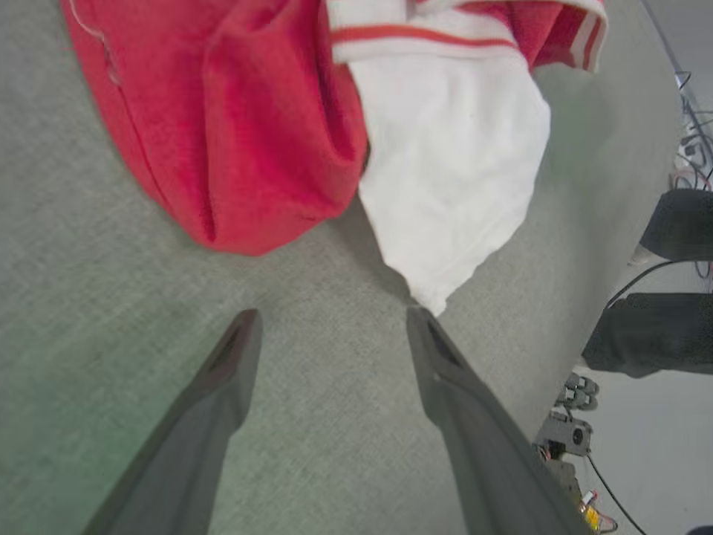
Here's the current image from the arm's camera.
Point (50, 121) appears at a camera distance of 10.9 centimeters.
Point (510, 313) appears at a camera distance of 21.5 centimeters.
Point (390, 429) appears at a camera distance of 16.6 centimeters.
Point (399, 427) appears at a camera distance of 16.8 centimeters.
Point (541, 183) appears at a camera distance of 24.1 centimeters.
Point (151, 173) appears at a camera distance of 11.6 centimeters.
